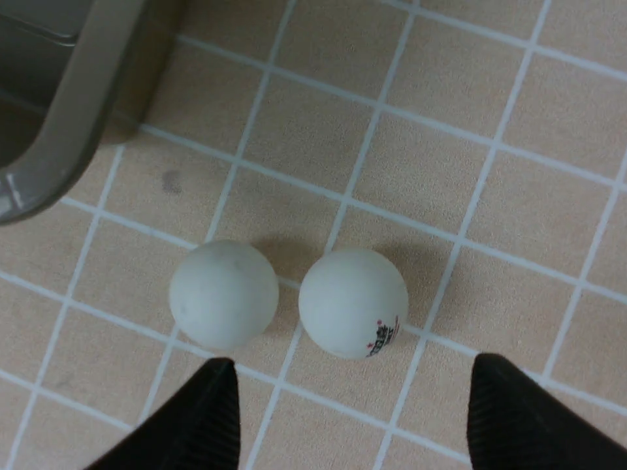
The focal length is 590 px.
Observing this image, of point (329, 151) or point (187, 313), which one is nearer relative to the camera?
point (187, 313)

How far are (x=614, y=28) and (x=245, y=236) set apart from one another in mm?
164

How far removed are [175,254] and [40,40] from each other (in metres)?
0.107

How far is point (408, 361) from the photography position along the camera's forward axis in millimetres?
231

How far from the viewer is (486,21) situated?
233 mm

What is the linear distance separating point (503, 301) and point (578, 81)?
0.090 metres

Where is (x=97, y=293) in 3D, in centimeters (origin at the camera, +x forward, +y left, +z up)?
(24.9, 8.9, -2.4)

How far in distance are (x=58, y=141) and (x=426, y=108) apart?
0.453 feet

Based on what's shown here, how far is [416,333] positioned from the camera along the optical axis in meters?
0.231

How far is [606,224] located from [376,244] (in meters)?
0.088

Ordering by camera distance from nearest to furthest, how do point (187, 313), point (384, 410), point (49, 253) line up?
point (187, 313)
point (384, 410)
point (49, 253)

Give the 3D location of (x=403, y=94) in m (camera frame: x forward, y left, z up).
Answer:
(0.236, -0.036, 0.056)

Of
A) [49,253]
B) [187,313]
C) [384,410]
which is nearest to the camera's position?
[187,313]

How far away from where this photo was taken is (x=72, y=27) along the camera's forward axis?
253 mm

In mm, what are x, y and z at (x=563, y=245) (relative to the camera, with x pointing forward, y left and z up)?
(225, -96, -4)

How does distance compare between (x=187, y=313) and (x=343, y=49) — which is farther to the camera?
(x=343, y=49)

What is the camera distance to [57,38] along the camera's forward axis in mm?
254

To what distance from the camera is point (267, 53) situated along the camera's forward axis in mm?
244

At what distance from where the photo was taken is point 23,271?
0.832ft

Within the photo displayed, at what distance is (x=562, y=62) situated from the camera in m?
0.228

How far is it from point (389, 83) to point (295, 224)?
0.221ft

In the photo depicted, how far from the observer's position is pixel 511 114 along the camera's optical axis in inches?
9.05
